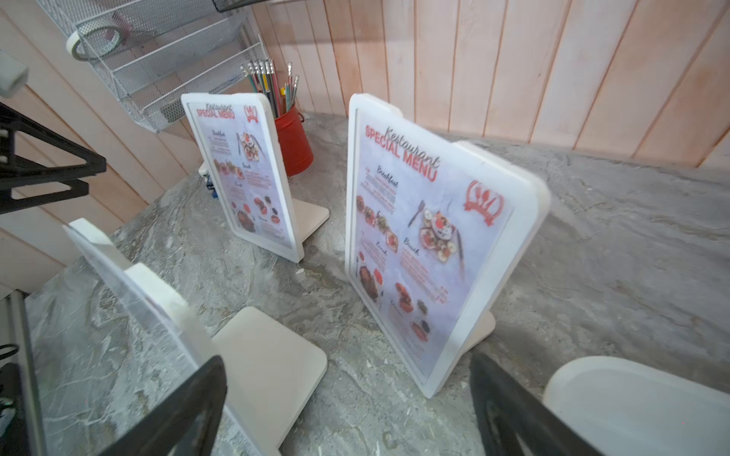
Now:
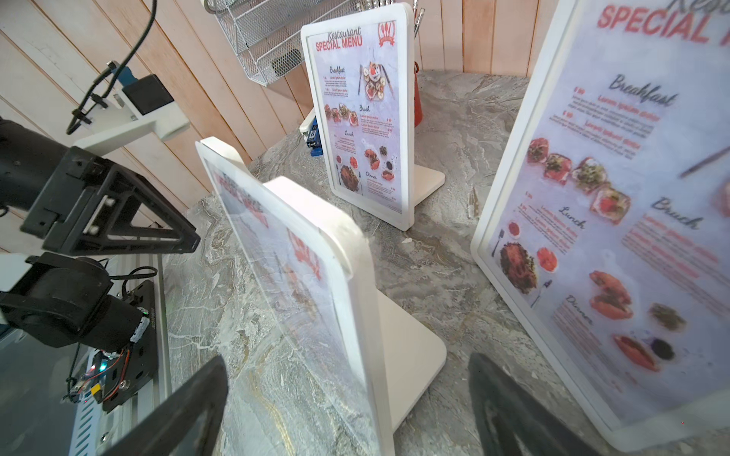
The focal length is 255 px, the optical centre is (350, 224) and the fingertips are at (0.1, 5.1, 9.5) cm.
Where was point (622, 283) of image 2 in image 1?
[406, 289]
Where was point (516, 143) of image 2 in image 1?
[350, 197]
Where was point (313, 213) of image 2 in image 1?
[156, 293]
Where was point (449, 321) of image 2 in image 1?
[331, 334]
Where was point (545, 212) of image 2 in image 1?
[371, 245]
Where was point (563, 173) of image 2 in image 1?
[372, 220]
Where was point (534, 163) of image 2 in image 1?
[360, 211]
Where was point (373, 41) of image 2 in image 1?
[242, 117]
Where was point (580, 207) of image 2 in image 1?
[382, 242]
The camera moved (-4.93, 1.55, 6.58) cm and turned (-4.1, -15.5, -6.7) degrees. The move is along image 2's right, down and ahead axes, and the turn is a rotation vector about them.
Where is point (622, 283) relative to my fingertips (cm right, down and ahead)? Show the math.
Same point in image 1: (406, 289)
Lens distortion: small
Corrected for the turn = (406, 289) rotated by (4.1, 15.5, 6.7) degrees = (475, 286)
Shift in x = 475 - 622 = -147 px
Pixels from centre = 475 - 350 = 125 px
Depth = (focal length · move right - pixels from centre · move ahead) / shift = (255 · (-4.93) - 125 · 6.58) / (-147) = (-1257.15 - 822.5) / (-147) = -2079.65 / (-147) = 14.1 cm
Right of the camera ≈ 15.1 cm
Down from the camera ≈ 3.0 cm
From the fingertips = (right, down, depth) - fingertips = (15.1, 3.0, 14.1) - (0.1, 5.1, 9.5) = (15.0, -2.1, 4.6) cm
If I closed now, would that point be between the fingertips? no
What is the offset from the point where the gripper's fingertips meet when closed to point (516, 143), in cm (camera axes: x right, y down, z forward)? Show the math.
Same point in image 1: (350, 197)
Lens distortion: small
Corrected for the turn = (350, 197) rotated by (4.1, 15.5, 6.7) degrees = (425, 181)
Shift in x = 425 - 516 = -91 px
Pixels from centre = 425 - 350 = 75 px
Depth = (focal length · move right - pixels from centre · move ahead) / shift = (255 · (-4.93) - 75 · 6.58) / (-91) = (-1257.15 - 493.5) / (-91) = -1750.65 / (-91) = 19.2 cm
Right of the camera ≈ 12.5 cm
Down from the camera ≈ -5.8 cm
From the fingertips = (right, down, depth) - fingertips = (12.5, -5.8, 19.2) - (0.1, 5.1, 9.5) = (12.4, -10.9, 9.7) cm
If I closed now, would that point be between the fingertips? no
